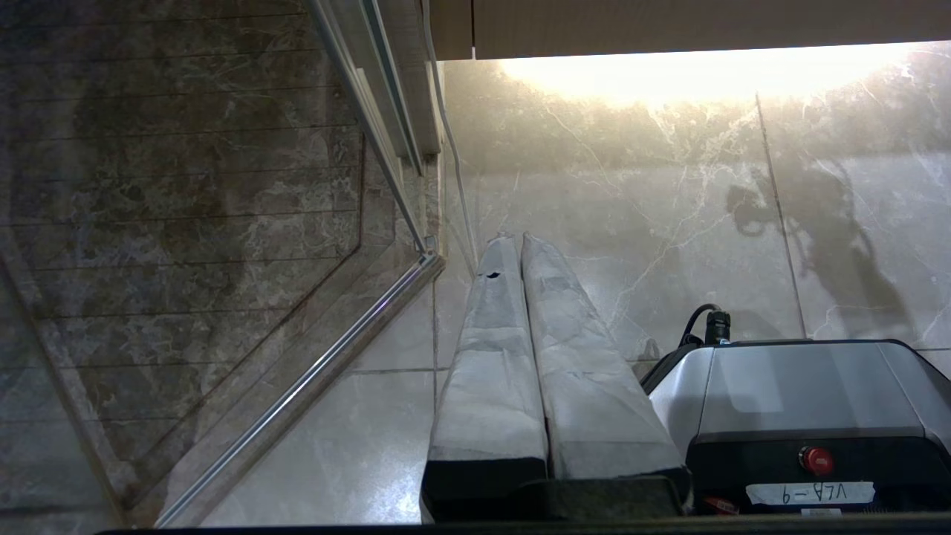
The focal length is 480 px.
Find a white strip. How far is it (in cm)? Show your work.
Pixel: (810, 493)
Edge pixels: (747, 496), (875, 493)
Size in pixels = sqrt((875 - 747)^2 + (496 - 493)^2) = 128 px
Real size ≈ 11.8 cm
Distance = focal length * real size / size in pixels = 480 * 11.8 / 128 = 44.2 cm
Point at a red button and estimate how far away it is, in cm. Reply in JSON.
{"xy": [816, 459], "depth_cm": 44.4}
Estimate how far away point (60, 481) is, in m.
0.64
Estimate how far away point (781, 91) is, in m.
0.83
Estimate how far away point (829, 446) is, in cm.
45.0
